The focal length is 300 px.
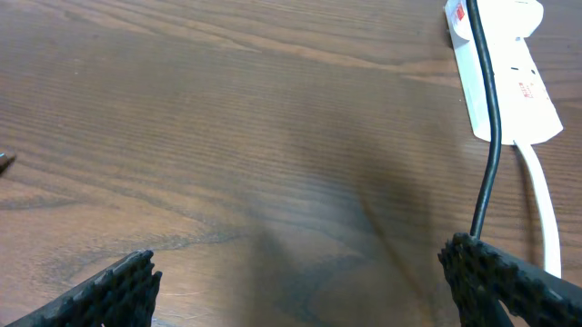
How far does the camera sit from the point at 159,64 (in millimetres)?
267

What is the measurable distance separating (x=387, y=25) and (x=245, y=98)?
19.0 centimetres

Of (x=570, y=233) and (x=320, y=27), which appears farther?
(x=320, y=27)

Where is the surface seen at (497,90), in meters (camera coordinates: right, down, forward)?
(0.176, -0.060, 0.245)

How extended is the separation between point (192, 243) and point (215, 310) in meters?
0.04

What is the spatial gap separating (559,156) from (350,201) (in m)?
0.19

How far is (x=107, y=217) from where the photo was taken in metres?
0.19

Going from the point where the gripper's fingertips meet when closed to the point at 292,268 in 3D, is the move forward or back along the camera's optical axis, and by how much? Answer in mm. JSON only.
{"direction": "forward", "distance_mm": 86}

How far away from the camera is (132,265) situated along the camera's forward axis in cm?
8.7

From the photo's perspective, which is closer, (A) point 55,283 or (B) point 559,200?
(A) point 55,283

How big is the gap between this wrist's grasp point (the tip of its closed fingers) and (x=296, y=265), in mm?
92

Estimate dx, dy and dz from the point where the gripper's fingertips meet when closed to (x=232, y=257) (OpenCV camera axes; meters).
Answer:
(-0.034, 0.024, 0.087)

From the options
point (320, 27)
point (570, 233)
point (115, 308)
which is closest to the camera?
point (115, 308)

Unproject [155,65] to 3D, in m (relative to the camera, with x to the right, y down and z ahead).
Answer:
(-0.120, -0.087, 0.265)

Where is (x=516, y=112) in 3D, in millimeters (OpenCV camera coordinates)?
(183, -40, 233)

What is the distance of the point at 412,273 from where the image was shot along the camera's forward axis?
18.4 cm

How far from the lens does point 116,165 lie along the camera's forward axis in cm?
20.9

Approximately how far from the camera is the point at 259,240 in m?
0.19

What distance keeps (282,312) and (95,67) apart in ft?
0.84

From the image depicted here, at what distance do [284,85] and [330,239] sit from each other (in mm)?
142

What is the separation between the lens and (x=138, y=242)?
0.18 meters

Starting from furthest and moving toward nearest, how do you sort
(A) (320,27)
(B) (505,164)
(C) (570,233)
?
(A) (320,27), (B) (505,164), (C) (570,233)

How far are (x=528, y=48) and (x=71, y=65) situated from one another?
1.504ft

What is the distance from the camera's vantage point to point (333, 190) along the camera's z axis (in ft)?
0.69

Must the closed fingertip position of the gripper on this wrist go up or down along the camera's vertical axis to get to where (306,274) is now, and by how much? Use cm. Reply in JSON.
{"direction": "down", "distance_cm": 3.4}

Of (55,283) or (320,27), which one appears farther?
(320,27)

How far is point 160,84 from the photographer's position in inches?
9.99
